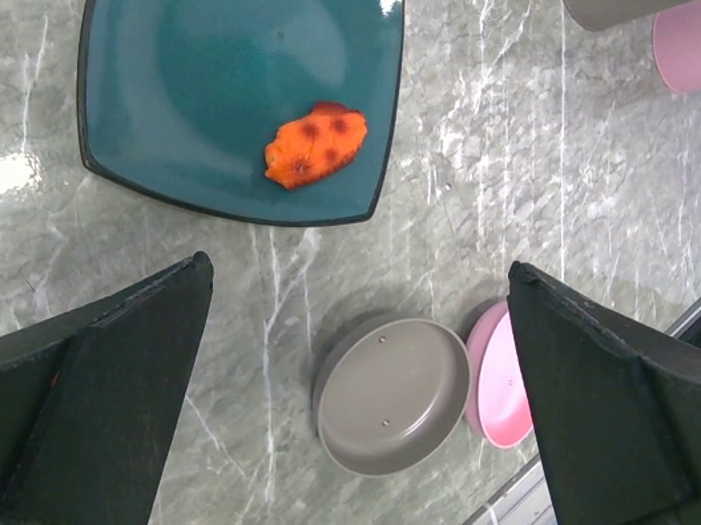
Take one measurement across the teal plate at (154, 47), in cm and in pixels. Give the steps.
Real size ≈ 18.8 cm
Edges: (81, 31), (399, 77)
Apparent size = √((399 - 81)² + (77 - 31)²) = 321 px
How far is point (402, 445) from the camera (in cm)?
36.3
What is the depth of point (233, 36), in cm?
29.7
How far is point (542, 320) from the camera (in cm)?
11.8
